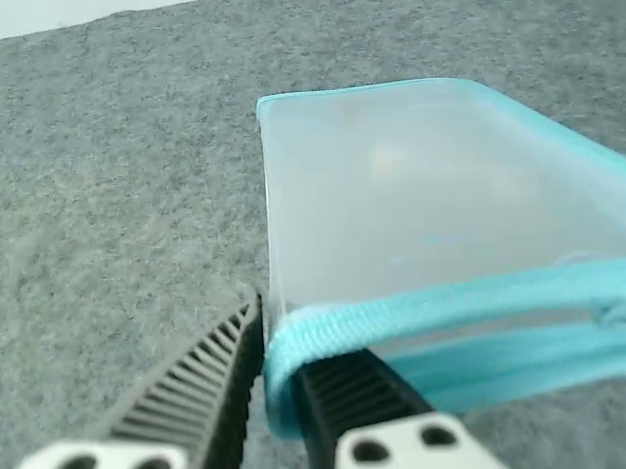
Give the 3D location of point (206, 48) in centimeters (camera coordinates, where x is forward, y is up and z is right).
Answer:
(32.0, 13.6, -7.5)

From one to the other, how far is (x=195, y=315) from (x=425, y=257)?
0.109m

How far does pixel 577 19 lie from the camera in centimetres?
29.2

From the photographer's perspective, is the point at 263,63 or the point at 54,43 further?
the point at 54,43

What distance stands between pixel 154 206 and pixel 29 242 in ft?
0.227

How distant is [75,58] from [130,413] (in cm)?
33.3

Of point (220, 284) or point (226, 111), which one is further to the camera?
point (226, 111)

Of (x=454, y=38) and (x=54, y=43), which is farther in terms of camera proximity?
(x=54, y=43)

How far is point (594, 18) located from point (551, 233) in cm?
19.1

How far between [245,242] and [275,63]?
14.3 centimetres

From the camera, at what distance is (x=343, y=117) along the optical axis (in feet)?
0.807

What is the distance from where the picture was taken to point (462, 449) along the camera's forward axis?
0.069 metres

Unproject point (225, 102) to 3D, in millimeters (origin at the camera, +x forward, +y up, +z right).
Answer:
(287, 87, -56)

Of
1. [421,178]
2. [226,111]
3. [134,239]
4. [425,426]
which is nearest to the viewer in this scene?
[425,426]

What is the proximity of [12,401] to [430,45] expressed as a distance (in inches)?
12.12

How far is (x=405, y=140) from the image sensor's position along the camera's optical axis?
230 millimetres

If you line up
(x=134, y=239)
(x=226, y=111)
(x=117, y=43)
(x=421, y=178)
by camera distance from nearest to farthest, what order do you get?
(x=421, y=178)
(x=134, y=239)
(x=226, y=111)
(x=117, y=43)

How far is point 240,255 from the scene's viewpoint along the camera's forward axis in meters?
0.224

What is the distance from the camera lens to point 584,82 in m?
0.261

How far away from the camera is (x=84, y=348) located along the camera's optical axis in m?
0.205

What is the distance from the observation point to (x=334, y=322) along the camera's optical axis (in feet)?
0.323

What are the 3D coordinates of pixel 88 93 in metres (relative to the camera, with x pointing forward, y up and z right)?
(0.307, 0.099, -0.154)

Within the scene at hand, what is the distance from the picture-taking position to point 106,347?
8.05 inches
